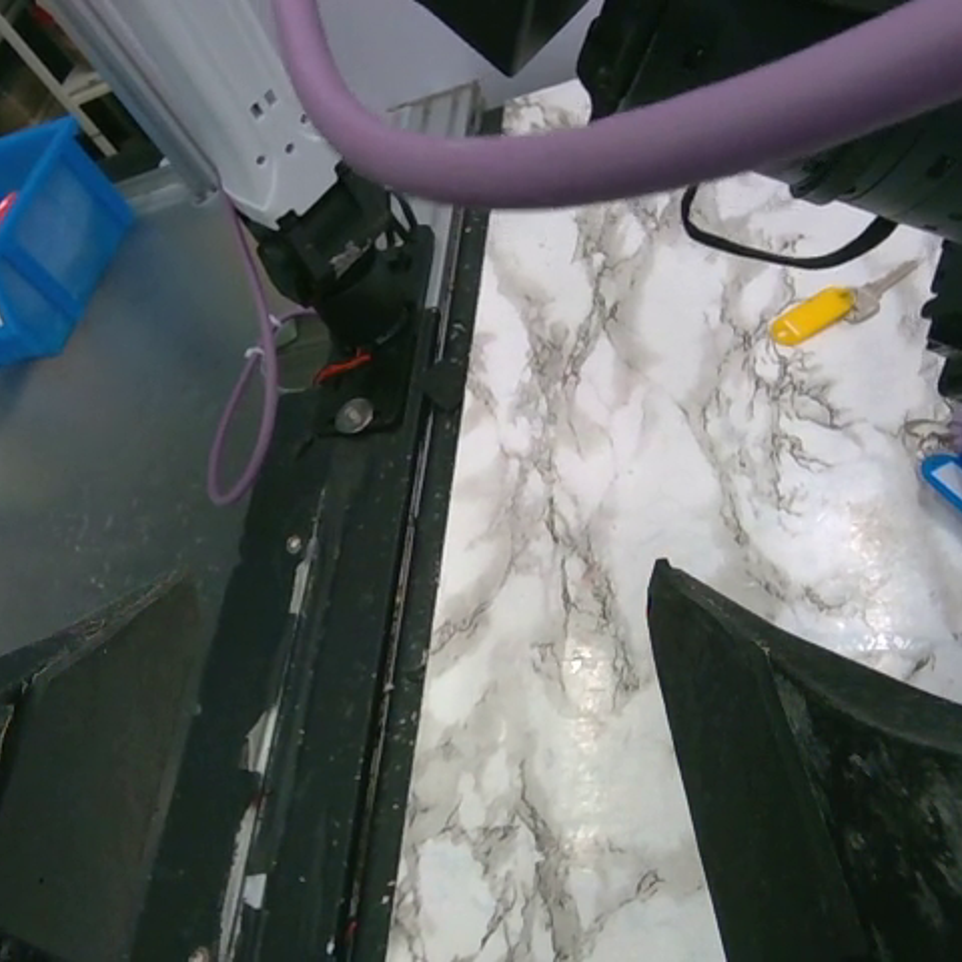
Input: If every pixel's x were replaced by width minus x, which side would the yellow tag at <830, 305> land on, right or left? Answer in JSON.
Output: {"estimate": "left"}
Input: Say the yellow tag at <830, 305> is blown rightward. Does it drift toward the edge or the middle of the image? Answer in JSON.
Output: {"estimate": "the edge"}
